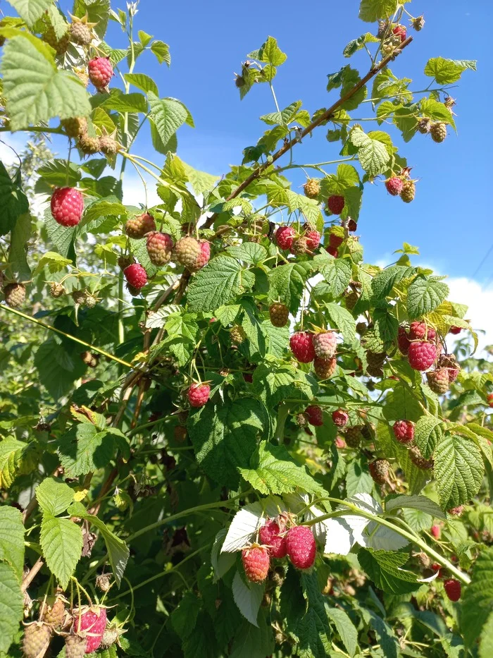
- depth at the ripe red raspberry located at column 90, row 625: 34.3 centimeters
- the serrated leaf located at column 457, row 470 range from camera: 35.7 centimeters
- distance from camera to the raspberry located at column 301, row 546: 33.6 centimeters
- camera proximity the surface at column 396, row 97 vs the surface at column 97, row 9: the surface at column 97, row 9
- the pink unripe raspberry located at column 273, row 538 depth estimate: 35.1 centimeters
